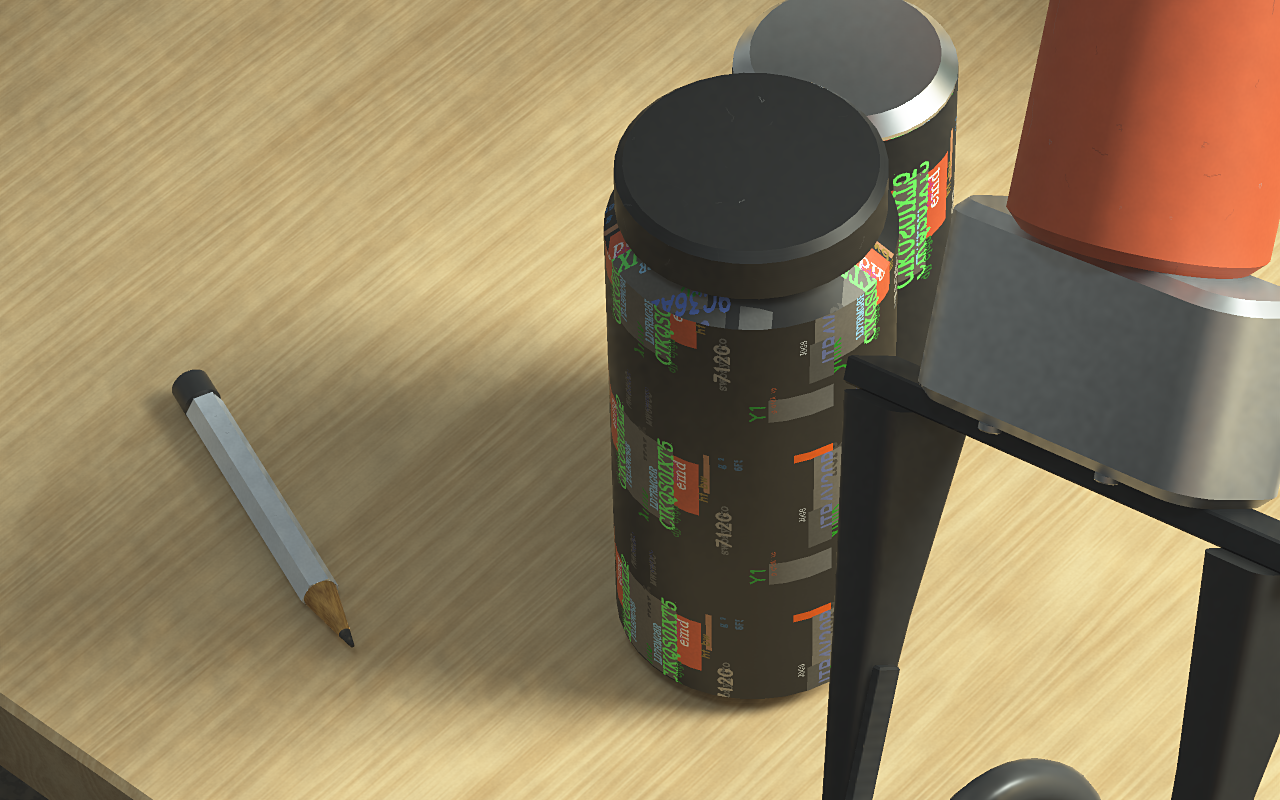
Can you measure point column 1170, row 90 to the pencil at column 261, row 499, in centimeters?
Answer:
36.1
Can you measure the jar at column 740, row 369 to point column 994, row 789, in centimeters?
Answer:
15.2
Can you measure point column 1274, row 222 to point column 922, row 727, in centimeters?
Answer:
26.1
Can you measure point column 840, row 250 to point column 853, row 763, in centimeters?
Answer:
12.5
I'd like the distance from the camera to point column 994, row 789. (in centimeters)
Answer:
98.7
Between point column 922, row 727 and point column 1170, row 90, which is nearer the lens?
Answer:
point column 1170, row 90
Depth to the jar at column 740, row 369, please. (in centimeters)
Answer:
110.4
What depth would a depth sensor at the camera report for the pencil at column 261, row 499, in centimeters?
Answer:
123.0
